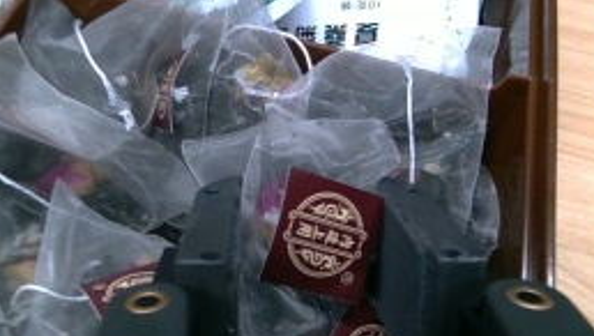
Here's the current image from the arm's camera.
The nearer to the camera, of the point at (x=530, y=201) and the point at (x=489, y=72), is the point at (x=530, y=201).
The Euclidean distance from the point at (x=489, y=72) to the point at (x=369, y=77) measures three centimetres.
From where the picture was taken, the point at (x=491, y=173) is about thirteen centimetres away.
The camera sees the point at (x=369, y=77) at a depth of twelve centimetres.
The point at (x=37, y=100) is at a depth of ten centimetres.
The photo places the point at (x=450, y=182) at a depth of eleven centimetres.
